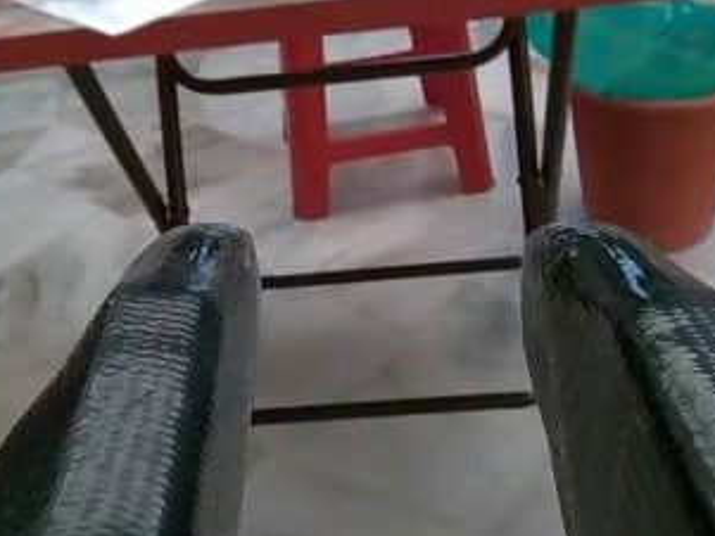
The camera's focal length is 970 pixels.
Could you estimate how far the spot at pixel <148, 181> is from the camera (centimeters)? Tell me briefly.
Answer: The spot at pixel <148, 181> sits about 93.5 centimetres away.
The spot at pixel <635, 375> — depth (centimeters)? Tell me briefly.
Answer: 7.0 centimetres or so.
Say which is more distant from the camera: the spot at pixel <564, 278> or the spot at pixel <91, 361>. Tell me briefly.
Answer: Looks like the spot at pixel <564, 278>.
